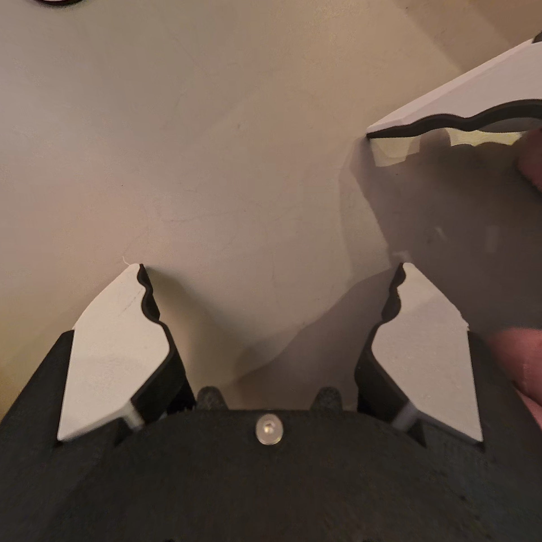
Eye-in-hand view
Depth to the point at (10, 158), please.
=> 13.8cm.
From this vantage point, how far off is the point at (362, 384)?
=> 7.2cm.
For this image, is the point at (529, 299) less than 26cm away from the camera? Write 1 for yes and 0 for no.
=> 1
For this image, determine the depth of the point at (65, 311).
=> 13.1cm.
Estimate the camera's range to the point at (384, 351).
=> 6.9cm.
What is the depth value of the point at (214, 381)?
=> 12.8cm.
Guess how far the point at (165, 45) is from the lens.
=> 14.3cm.
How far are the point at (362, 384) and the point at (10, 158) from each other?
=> 22.4cm.
